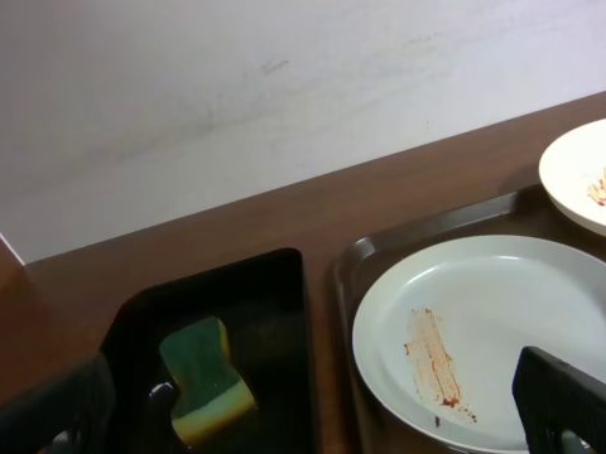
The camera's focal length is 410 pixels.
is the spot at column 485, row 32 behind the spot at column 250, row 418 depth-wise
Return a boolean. True
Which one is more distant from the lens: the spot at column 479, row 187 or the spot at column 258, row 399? Between the spot at column 479, row 187 and the spot at column 258, row 399, the object deeper in the scene is the spot at column 479, row 187.
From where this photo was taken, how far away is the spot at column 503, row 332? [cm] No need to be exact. Relative to the camera, the spot at column 503, row 332 sits at a depth of 28 cm.
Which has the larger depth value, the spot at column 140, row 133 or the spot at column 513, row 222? Of the spot at column 140, row 133 and the spot at column 513, row 222, the one sitting further away is the spot at column 140, row 133.
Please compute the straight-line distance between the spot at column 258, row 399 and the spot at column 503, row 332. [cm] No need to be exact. Straight-line distance, the spot at column 258, row 399 to the spot at column 503, row 332: 18 cm.
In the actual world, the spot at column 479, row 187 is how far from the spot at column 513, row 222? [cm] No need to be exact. Taking depth into account, the spot at column 479, row 187 and the spot at column 513, row 222 are 9 cm apart.
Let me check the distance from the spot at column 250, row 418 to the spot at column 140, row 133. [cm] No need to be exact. Going straight from the spot at column 250, row 418 to the spot at column 140, row 133 covers 48 cm.
